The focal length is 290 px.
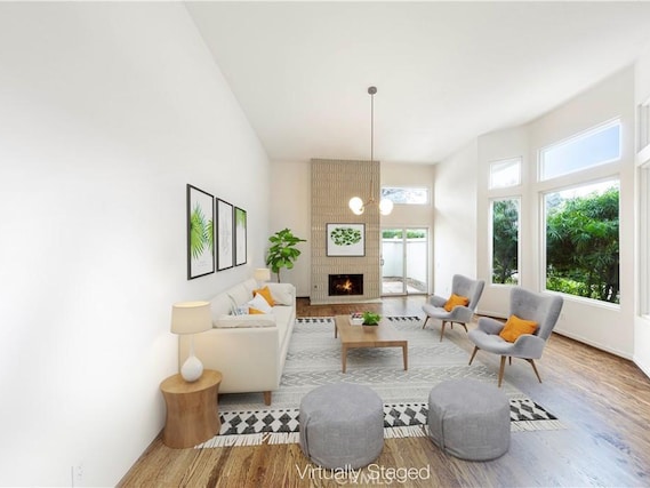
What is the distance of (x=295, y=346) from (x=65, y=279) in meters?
3.02

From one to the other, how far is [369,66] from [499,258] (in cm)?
432

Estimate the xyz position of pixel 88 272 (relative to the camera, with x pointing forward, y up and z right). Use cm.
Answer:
(160, -15, -124)

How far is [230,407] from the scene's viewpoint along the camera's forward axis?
2.66 m

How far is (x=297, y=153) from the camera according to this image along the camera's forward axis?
22.6 feet

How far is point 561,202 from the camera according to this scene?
14.8 ft

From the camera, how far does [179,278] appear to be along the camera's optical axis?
2651 millimetres

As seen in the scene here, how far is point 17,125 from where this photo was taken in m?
1.24

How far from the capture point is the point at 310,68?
11.4 ft

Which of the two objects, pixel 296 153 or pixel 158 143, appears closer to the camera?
pixel 158 143

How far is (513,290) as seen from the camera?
138 inches

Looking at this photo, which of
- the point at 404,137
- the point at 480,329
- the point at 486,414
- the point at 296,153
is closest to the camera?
the point at 486,414

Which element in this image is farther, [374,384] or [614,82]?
[614,82]

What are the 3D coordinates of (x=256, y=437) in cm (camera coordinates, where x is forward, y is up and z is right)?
(225, -148, -52)

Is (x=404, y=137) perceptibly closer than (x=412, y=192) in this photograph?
Yes

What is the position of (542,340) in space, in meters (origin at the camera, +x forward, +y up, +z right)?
(2.86, -0.99, 2.25)

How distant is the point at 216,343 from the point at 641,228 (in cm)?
497

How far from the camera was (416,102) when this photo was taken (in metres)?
4.26

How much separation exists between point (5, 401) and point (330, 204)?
258 inches

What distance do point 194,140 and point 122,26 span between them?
1097 millimetres

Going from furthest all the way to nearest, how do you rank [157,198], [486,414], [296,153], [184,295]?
1. [296,153]
2. [184,295]
3. [157,198]
4. [486,414]

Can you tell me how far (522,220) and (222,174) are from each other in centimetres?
513

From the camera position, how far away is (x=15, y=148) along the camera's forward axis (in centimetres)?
123
